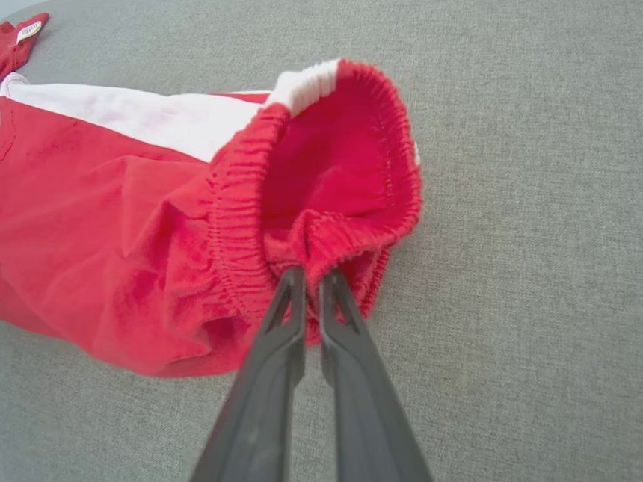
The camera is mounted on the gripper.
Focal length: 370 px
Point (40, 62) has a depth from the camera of 0.328 m.
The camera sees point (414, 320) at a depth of 0.154 m.
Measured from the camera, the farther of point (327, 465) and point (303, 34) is point (303, 34).
